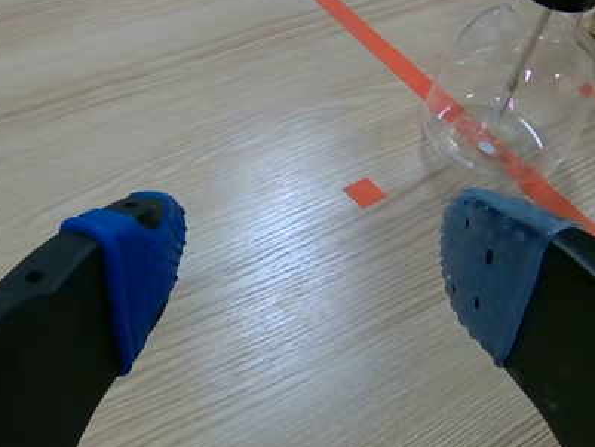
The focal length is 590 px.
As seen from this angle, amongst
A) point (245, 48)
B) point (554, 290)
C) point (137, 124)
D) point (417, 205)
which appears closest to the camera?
point (554, 290)

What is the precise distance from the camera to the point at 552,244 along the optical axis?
0.101 m

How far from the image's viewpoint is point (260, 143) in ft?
1.277

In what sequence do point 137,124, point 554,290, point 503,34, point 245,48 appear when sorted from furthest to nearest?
point 245,48
point 137,124
point 503,34
point 554,290

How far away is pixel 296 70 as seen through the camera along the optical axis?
1.442 feet

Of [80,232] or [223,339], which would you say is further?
[223,339]

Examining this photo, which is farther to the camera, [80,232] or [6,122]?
[6,122]

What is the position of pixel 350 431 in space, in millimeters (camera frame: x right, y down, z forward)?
(24, 96, 277)

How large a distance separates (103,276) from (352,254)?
0.800 feet

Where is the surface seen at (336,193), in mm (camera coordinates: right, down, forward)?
(24, -19, 366)

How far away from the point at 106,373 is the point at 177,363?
0.186 meters

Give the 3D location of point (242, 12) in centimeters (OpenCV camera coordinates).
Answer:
(-4.7, -17.9, 48.4)

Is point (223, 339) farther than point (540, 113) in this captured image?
No

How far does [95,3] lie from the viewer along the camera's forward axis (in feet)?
1.583

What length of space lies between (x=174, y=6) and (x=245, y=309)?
0.981 feet

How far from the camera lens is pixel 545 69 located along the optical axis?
1.065ft

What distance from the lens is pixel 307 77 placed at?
0.435 meters

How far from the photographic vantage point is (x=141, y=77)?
424mm

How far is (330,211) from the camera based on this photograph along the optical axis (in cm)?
35.7

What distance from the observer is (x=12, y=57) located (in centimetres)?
43.1

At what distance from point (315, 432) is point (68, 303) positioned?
20.5cm

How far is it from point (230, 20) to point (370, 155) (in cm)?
18.3

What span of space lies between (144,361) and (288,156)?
163mm
